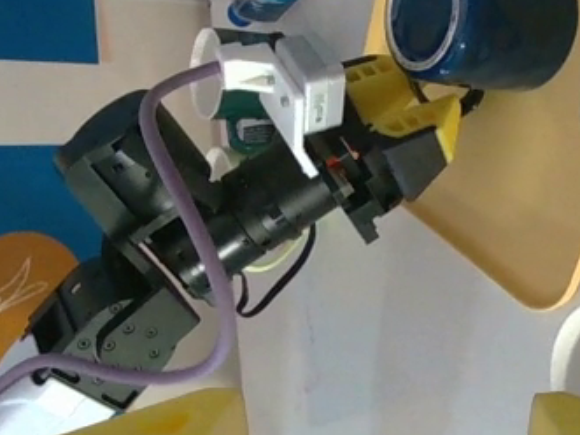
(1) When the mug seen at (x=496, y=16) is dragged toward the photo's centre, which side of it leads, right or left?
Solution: Left
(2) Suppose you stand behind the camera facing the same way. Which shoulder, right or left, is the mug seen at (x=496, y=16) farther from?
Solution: Left
